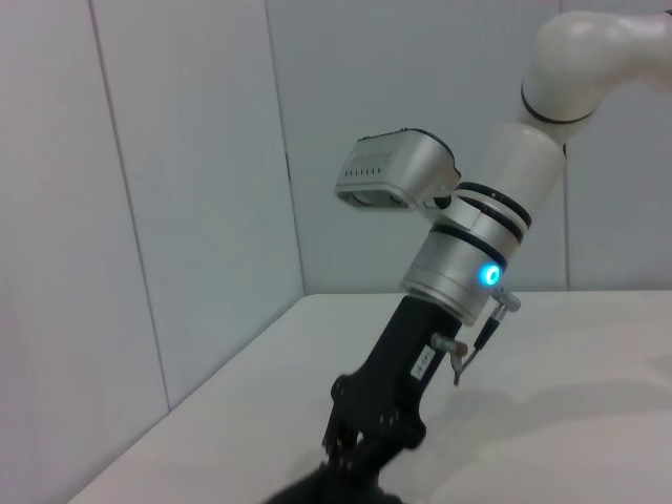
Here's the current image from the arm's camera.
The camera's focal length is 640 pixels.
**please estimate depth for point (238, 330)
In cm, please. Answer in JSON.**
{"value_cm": 81.1}

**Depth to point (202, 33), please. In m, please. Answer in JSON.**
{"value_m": 0.747}

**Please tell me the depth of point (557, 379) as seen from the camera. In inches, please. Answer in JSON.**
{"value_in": 25.4}

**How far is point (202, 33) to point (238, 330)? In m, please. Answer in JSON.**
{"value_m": 0.361}

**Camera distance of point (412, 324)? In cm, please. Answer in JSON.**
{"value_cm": 42.5}

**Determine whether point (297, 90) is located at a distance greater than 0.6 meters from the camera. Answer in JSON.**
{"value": true}

